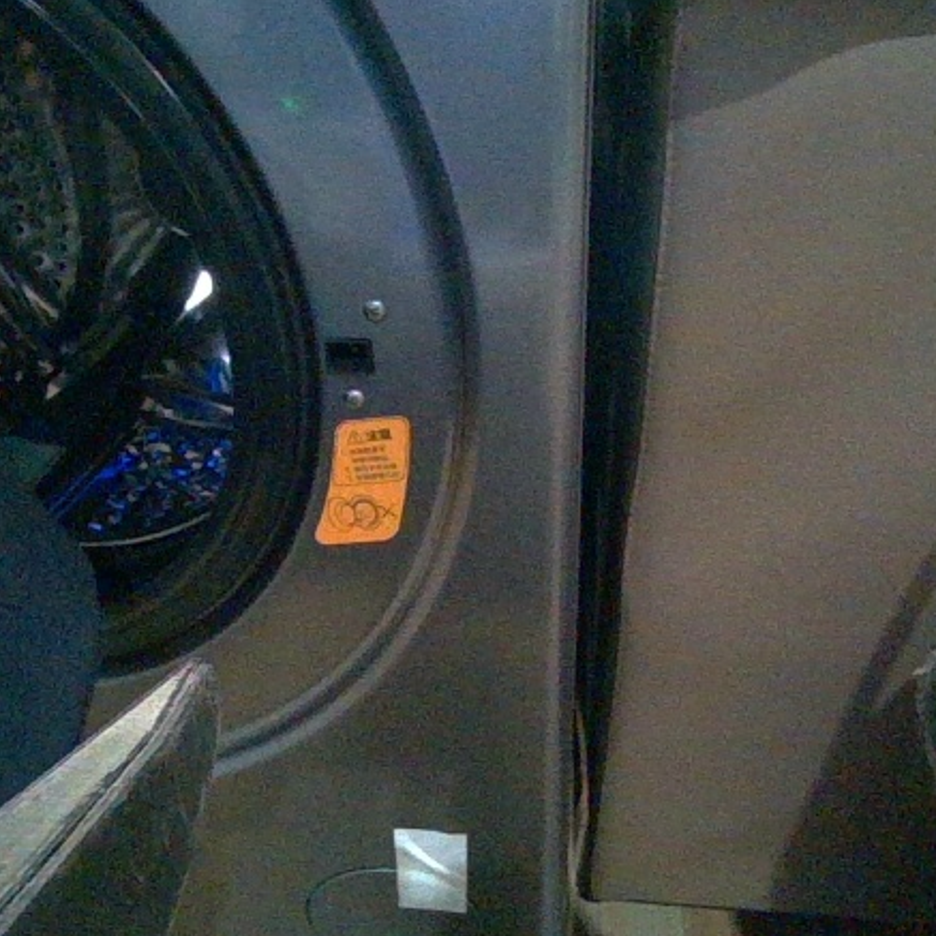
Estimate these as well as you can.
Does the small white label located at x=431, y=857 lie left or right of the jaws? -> Left
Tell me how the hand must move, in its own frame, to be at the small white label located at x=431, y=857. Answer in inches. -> Left: 1.3 in, down: 13.3 in and forward: 8.7 in
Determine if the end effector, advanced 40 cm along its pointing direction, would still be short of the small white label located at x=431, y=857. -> No
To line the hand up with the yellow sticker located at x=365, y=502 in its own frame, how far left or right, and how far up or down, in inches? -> Left: 2.2 in and down: 4.6 in
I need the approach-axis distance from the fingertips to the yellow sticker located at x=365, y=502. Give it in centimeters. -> 22.9 cm
